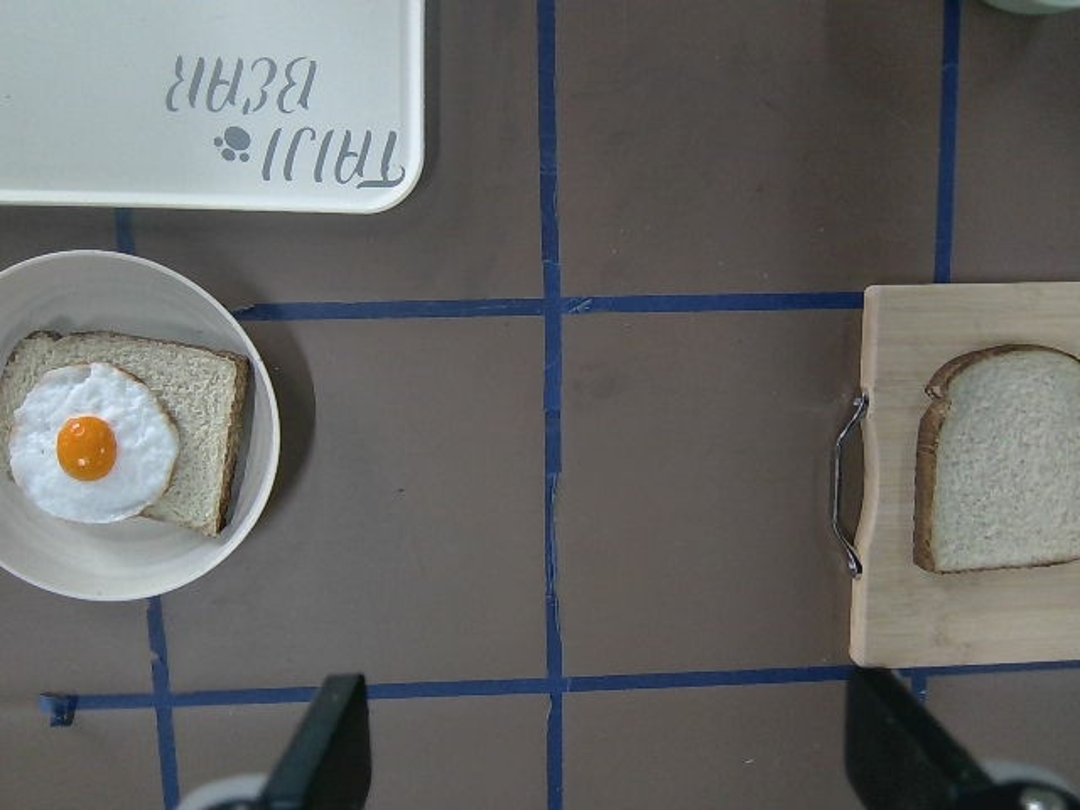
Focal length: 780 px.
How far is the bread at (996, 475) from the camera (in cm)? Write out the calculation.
Physical size ≈ 13.4 cm
Endpoints: (996, 346), (996, 567)
Size in pixels = 567 - 346 = 221 px
Distance from the camera = focal length × physical size / size in pixels = 780 × 13.4 / 221 = 47.3 cm
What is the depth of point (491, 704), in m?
0.496
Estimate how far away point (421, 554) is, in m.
0.482
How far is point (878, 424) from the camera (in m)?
0.470
